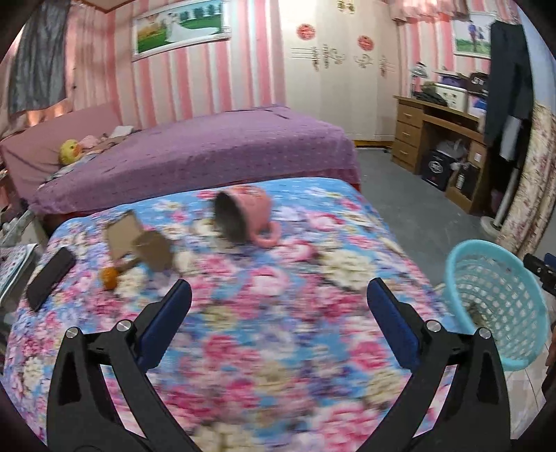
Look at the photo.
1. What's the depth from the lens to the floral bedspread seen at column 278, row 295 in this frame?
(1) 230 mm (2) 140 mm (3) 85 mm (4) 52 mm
1
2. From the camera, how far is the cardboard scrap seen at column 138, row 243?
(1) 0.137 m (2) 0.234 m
2
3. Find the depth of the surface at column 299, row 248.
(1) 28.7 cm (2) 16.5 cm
1
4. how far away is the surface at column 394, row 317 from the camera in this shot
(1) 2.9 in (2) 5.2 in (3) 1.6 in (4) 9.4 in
1
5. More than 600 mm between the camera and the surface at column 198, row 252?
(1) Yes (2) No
2
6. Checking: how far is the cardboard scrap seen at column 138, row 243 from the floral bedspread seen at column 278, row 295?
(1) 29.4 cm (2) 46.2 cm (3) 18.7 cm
3
